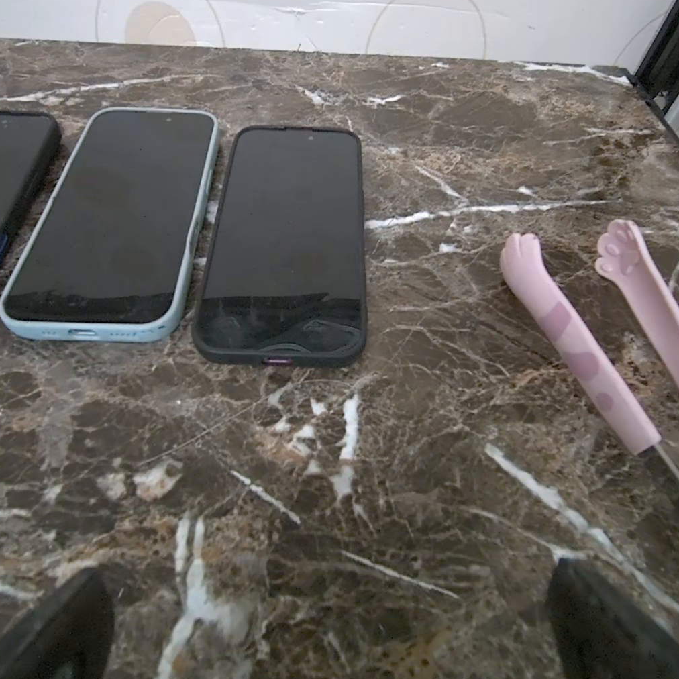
In the gripper's own frame, what is the left/right and up/down move toward the dark phone at pixel (282, 301)? Report lengths in centimetres. Use signs: + is right and up.
=> -2.1, 0.8
How far to the left or right of where the gripper is pointing is the phone case at pixel (340, 357)? Report lengths in centimetres. Use signs: + is right.
=> 0.5
